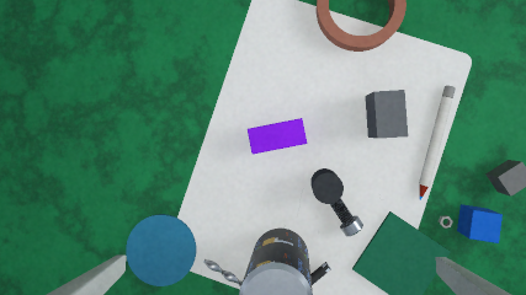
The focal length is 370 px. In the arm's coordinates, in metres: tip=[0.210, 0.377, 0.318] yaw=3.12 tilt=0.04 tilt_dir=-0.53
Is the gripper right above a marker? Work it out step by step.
Marker: pixel (436, 139)
Going straight down, the gripper lands at: (291, 165)
Gap right in the picture ~ 0.169 m
Gap up in the picture ~ 0.034 m
Picture right, in the arm's axes = (cos(yaw), sin(yaw)) = (cos(3.12), sin(3.12)) = (-1.000, 0.022)
Picture up, in the arm's axes = (-sin(yaw), cos(yaw)) = (-0.022, -1.000)
Move = gap right * picture right + gap up * picture up = 0.169 * (-1.000, 0.022) + 0.034 * (-0.022, -1.000) = (-0.170, -0.030) m
Target = tip + move = (0.210, 0.377) + (-0.170, -0.030) = (0.040, 0.347) m
Distance to move = sqrt((-0.170)**2 + (-0.030)**2) = 0.173 m
Lined up (within 0.02 m)? 0.173 >= 0.02, so no
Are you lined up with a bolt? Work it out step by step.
Bolt: pixel (346, 219)
Going straight down, the gripper lands at: (291, 165)
Gap right in the picture ~ 0.064 m
Gap up in the picture ~ -0.059 m
Picture right, in the arm's axes = (cos(yaw), sin(yaw)) = (cos(3.12), sin(3.12)) = (-1.000, 0.022)
Picture up, in the arm's axes = (-sin(yaw), cos(yaw)) = (-0.022, -1.000)
Move = gap right * picture right + gap up * picture up = 0.064 * (-1.000, 0.022) + (-0.059) * (-0.022, -1.000) = (-0.063, 0.060) m
Target = tip + move = (0.210, 0.377) + (-0.063, 0.060) = (0.147, 0.437) m
Distance to move = sqrt((-0.063)**2 + 0.060**2) = 0.087 m
Lined up (within 0.02 m)? 0.087 >= 0.02, so no
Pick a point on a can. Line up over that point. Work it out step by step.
Can: pixel (277, 285)
Going straight down, the gripper lands at: (291, 165)
Gap right in the picture ~ -0.010 m
Gap up in the picture ~ -0.092 m
Picture right, in the arm's axes = (cos(yaw), sin(yaw)) = (cos(3.12), sin(3.12)) = (-1.000, 0.022)
Picture up, in the arm's axes = (-sin(yaw), cos(yaw)) = (-0.022, -1.000)
Move = gap right * picture right + gap up * picture up = -0.010 * (-1.000, 0.022) + (-0.092) * (-0.022, -1.000) = (0.012, 0.092) m
Target = tip + move = (0.210, 0.377) + (0.012, 0.092) = (0.222, 0.469) m
Distance to move = sqrt(0.012**2 + 0.092**2) = 0.093 m
Lined up to begin with (within 0.02 m)? 0.093 >= 0.02, so no
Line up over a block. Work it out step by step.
Block: pixel (276, 135)
Going straight down, the gripper lands at: (291, 165)
Gap right in the picture ~ -0.016 m
Gap up in the picture ~ 0.038 m
Picture right, in the arm's axes = (cos(yaw), sin(yaw)) = (cos(3.12), sin(3.12)) = (-1.000, 0.022)
Picture up, in the arm's axes = (-sin(yaw), cos(yaw)) = (-0.022, -1.000)
Move = gap right * picture right + gap up * picture up = -0.016 * (-1.000, 0.022) + 0.038 * (-0.022, -1.000) = (0.015, -0.038) m
Target = tip + move = (0.210, 0.377) + (0.015, -0.038) = (0.225, 0.339) m
Distance to move = sqrt(0.015**2 + (-0.038)**2) = 0.041 m
Lined up to begin with (within 0.02 m)? 0.041 >= 0.02, so no
